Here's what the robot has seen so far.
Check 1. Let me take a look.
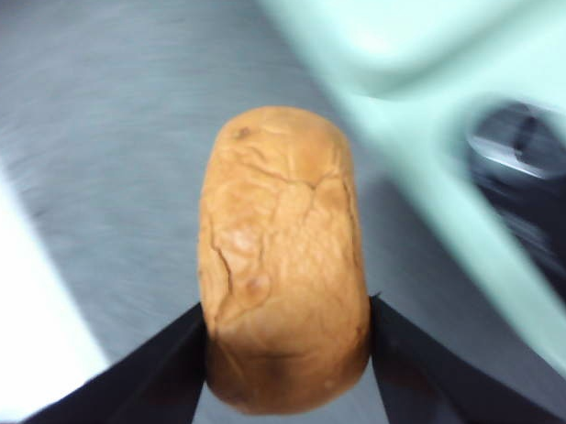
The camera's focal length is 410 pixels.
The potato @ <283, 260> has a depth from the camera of 3.8 in.
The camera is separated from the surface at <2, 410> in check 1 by 10.4 in.
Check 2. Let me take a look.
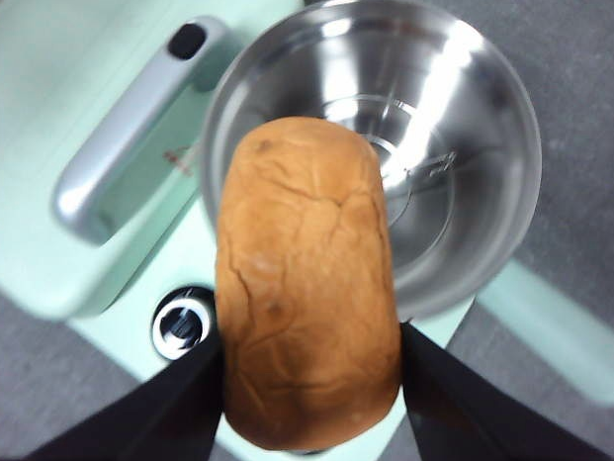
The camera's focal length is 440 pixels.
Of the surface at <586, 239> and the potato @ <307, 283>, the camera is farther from the surface at <586, 239>.
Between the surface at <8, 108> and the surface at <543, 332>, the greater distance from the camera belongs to the surface at <8, 108>.
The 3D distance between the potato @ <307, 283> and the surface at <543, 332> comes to 6.3 in.
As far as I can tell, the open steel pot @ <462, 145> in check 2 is 9.2 in from the camera.
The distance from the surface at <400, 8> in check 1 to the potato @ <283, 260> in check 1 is 5.4 in.
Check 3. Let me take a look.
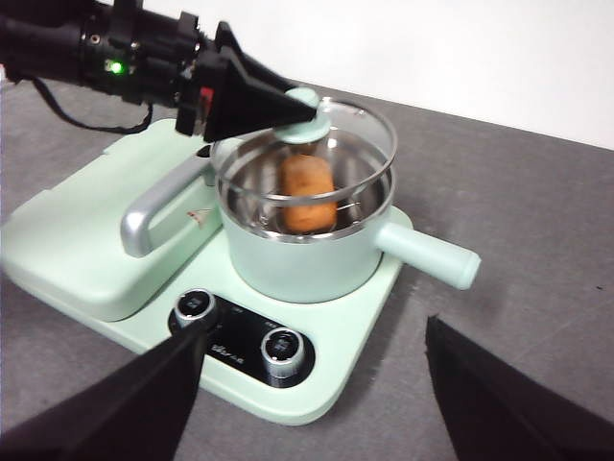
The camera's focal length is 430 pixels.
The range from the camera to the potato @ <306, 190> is 14.5 in.
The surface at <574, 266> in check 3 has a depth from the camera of 19.0 in.
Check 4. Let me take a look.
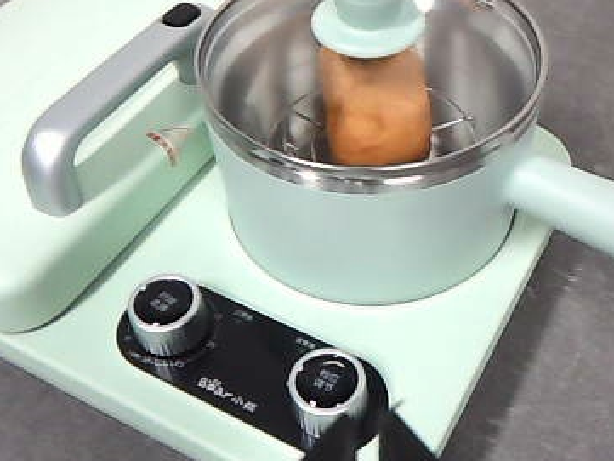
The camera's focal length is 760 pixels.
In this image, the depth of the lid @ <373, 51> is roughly 12.6 in.
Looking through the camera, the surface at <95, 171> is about 15.1 in away.
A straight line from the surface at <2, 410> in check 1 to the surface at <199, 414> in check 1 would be 5.2 in long.
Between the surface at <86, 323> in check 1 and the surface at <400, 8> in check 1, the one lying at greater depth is the surface at <86, 323> in check 1.
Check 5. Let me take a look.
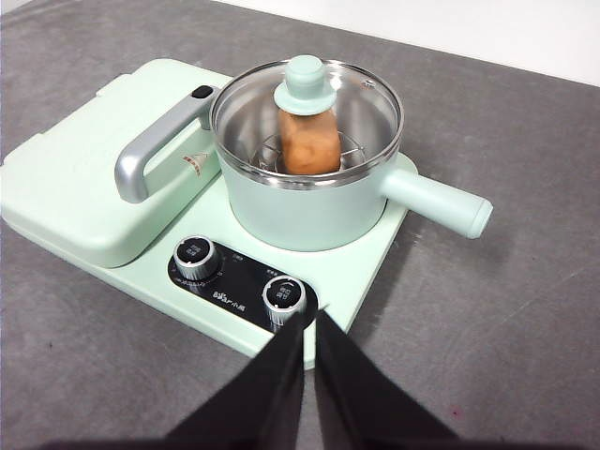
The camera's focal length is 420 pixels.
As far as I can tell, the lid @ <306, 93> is 12.4 in from the camera.
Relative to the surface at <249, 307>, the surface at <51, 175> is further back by 2.2 in.
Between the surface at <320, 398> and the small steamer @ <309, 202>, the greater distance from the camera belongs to the small steamer @ <309, 202>.
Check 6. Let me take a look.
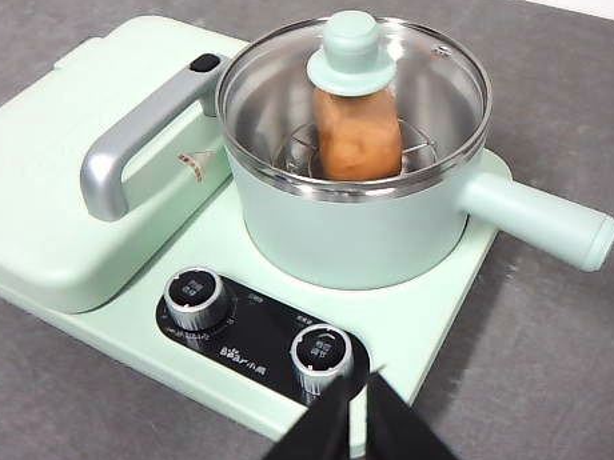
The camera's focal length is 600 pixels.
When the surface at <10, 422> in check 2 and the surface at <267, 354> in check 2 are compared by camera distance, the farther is the surface at <10, 422> in check 2.
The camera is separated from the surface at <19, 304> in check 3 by 17.8 in.
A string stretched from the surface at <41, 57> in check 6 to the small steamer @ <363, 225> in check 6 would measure 19.3 in.
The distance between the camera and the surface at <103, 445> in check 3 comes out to 2.9 in.
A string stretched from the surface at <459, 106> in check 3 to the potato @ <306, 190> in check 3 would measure 18.0 in.
